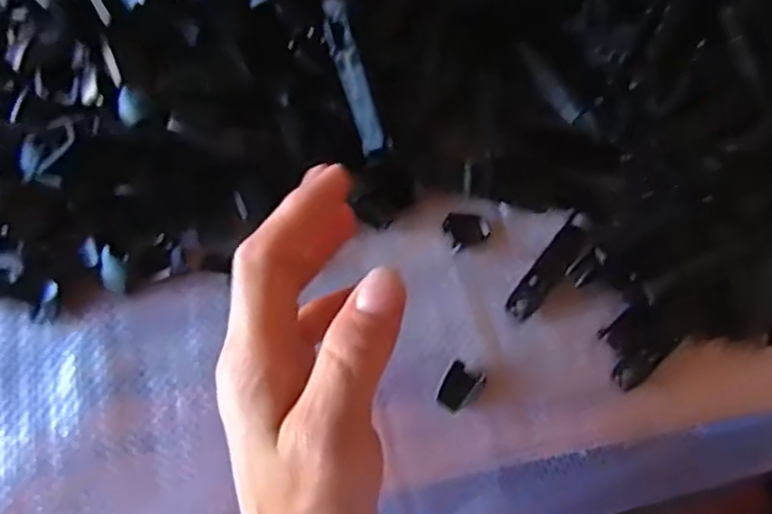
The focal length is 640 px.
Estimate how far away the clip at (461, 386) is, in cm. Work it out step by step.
Endpoints: (472, 368), (447, 411)
Real size ≈ 2.4 cm
Apparent size = √((472 - 447)² + (411 - 368)²) = 50 px
Distance from the camera = focal length × real size / apparent size = 640 × 2.4 / 50 = 30.7 cm
